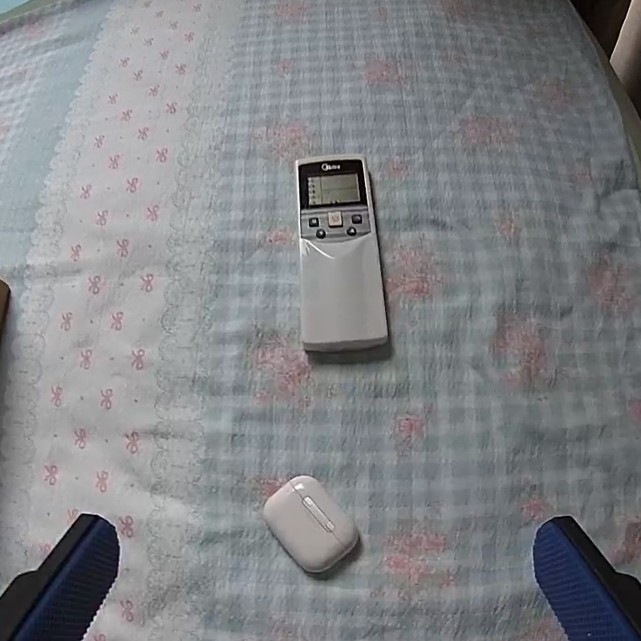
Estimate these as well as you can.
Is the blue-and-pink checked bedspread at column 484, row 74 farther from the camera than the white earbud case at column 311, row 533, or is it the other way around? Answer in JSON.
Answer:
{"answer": "blue-and-pink checked bedspread"}
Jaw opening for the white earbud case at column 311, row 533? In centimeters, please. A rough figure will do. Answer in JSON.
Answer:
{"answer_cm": 6}
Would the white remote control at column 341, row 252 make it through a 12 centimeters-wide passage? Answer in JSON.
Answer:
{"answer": true}
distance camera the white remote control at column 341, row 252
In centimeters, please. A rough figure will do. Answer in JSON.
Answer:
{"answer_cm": 33}
